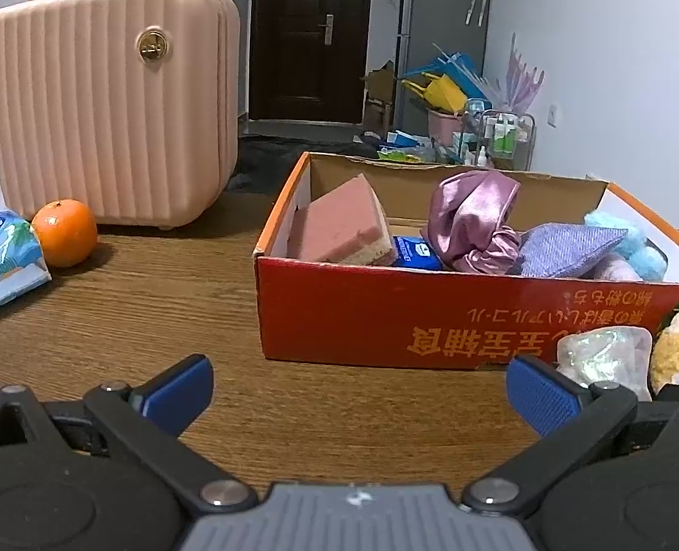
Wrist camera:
20 cm — is the lilac cushion @ column 568, row 249 closer than that to the camera?
Answer: no
What's the range from the camera to the satin scrunchie @ column 471, row 218?
Answer: around 29.3 cm
is the blue puff @ column 635, row 246 closer than 20 cm to the camera
Answer: no
Estimate the distance from the camera to the pink case @ column 99, row 105.
Answer: around 35.0 cm
From where this photo was taken, how far away is the box @ column 425, row 320?
Answer: around 25.4 cm
